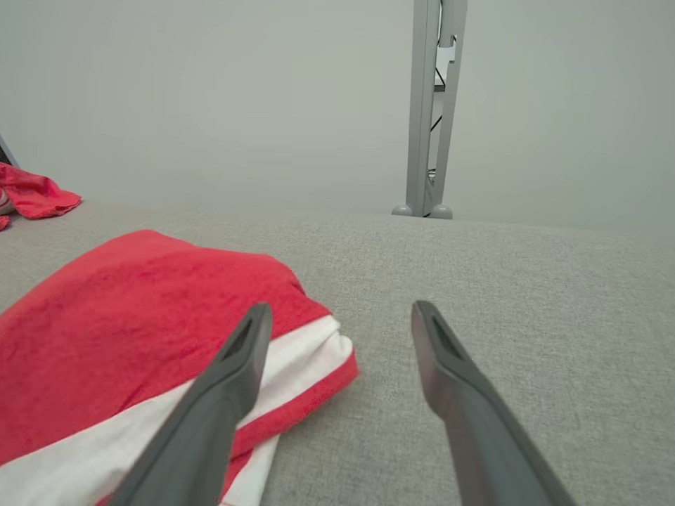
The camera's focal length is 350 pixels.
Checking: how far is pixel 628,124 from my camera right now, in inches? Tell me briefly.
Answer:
In this image, the depth of pixel 628,124 is roughly 18.5 inches.
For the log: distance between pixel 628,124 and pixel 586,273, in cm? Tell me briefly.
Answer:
Pixel 628,124 and pixel 586,273 sit about 35.3 centimetres from each other.
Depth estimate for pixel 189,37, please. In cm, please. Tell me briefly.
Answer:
Pixel 189,37 sits 54.8 centimetres from the camera.
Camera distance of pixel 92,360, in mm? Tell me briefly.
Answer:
Pixel 92,360 lies at roughly 144 millimetres from the camera.
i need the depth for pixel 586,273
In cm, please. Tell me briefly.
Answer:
The range from the camera to pixel 586,273 is 26.7 centimetres.
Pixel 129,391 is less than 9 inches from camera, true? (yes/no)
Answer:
Yes.
